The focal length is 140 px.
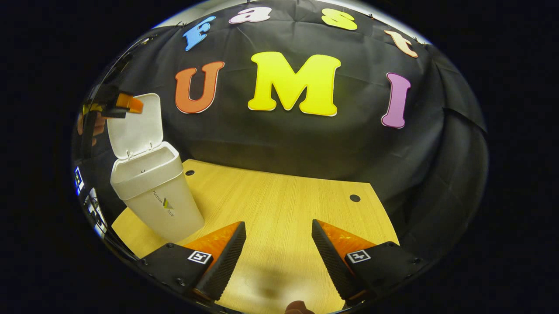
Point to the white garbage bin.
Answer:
(157,196)

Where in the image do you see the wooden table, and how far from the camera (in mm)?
(279, 204), 492 mm

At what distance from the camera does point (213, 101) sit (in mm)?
512

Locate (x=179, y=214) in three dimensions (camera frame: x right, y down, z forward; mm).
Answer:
(-257, 152, 261)

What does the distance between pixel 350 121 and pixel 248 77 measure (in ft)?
1.501

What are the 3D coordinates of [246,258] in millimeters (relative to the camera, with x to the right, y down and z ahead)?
(-91, 289, 273)

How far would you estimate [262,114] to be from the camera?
1.716 feet

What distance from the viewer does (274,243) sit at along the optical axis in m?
0.334

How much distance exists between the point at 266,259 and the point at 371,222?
0.406m

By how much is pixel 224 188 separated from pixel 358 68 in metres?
0.809

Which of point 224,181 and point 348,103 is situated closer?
point 348,103

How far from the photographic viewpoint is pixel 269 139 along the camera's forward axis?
1.907ft

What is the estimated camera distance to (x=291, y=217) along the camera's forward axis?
437 mm

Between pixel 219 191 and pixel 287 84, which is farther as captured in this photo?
pixel 219 191

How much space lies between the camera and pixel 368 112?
1.506ft

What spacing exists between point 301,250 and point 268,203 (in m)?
0.229

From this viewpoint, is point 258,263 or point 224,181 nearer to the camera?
point 258,263

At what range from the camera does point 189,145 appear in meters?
0.630

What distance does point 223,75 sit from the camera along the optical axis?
0.454 m
